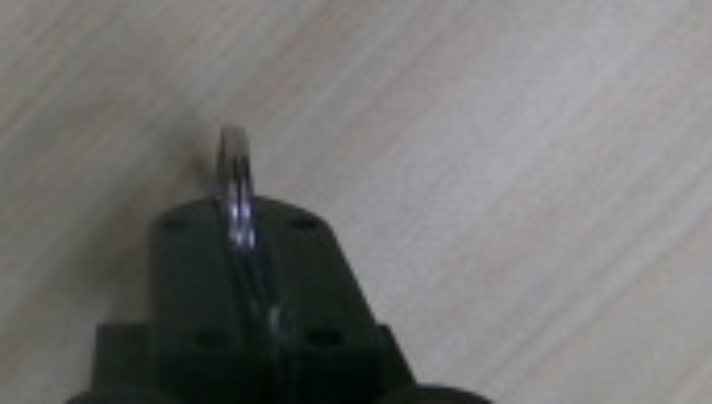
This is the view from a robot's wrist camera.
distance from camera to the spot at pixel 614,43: 5.5 inches.
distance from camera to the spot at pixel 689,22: 5.7 inches.
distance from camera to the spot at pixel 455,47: 5.1 inches.
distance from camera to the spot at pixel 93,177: 4.4 inches.
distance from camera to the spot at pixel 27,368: 4.4 inches.
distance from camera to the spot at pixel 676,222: 5.9 inches.
